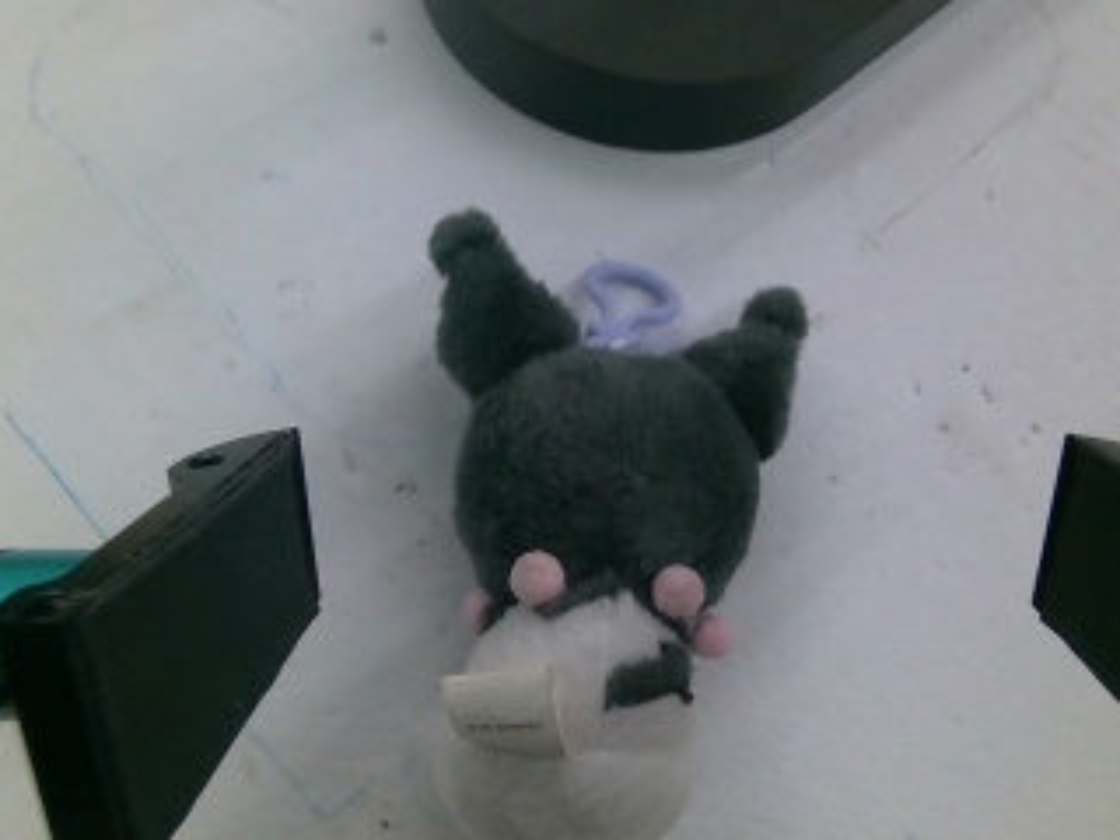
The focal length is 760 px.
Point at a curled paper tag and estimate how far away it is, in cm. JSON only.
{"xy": [502, 712], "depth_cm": 11.9}
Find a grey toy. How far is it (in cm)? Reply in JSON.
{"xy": [621, 442], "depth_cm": 14.4}
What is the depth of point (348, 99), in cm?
22.5
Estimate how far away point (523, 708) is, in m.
0.119
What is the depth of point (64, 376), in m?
0.190
